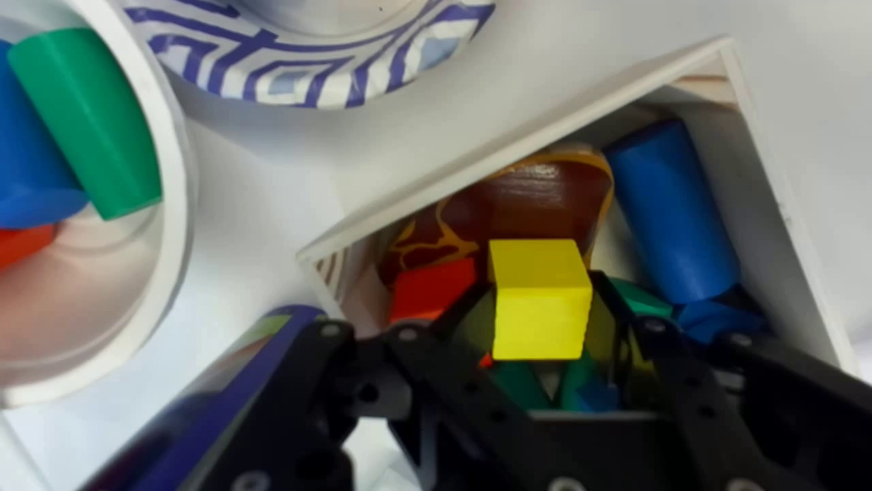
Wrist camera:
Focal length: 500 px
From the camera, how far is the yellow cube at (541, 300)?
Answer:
0.151 meters, roughly.
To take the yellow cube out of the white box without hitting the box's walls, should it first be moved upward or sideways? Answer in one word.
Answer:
Upward
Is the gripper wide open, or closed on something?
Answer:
Closed on something
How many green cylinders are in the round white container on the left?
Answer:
There is one green cylinder in the round white container.
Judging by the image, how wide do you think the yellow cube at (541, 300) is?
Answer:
Around 0.029 meters, I'd say.
